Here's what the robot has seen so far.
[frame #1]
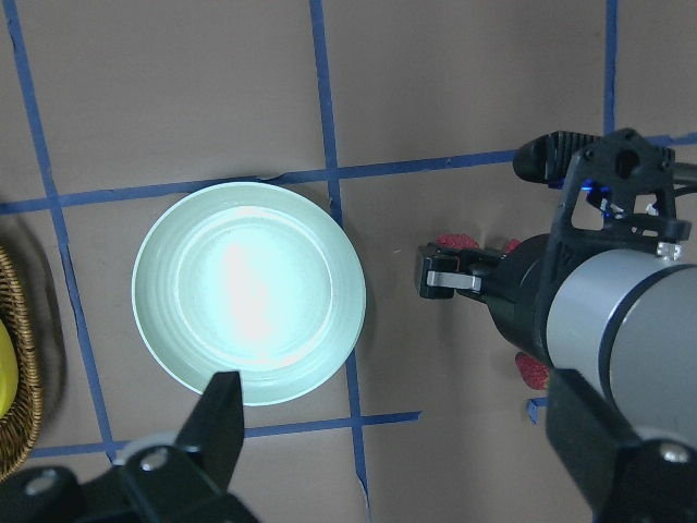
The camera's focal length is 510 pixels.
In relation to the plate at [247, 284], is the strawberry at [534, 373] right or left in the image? right
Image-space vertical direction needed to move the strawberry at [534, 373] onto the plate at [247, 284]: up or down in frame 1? up
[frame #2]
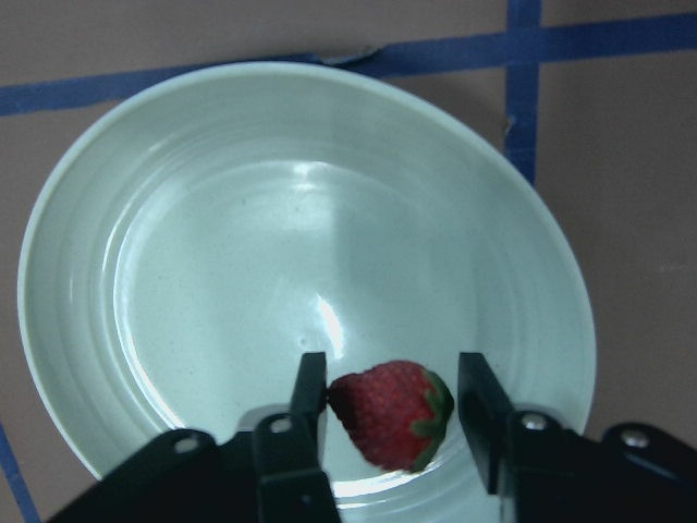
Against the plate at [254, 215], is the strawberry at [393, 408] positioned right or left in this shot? right
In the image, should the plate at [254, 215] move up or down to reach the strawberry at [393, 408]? down
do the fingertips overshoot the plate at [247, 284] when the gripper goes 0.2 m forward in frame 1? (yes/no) no
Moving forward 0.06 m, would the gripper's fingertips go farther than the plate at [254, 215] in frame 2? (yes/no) yes
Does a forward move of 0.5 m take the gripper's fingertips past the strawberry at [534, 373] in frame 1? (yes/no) yes
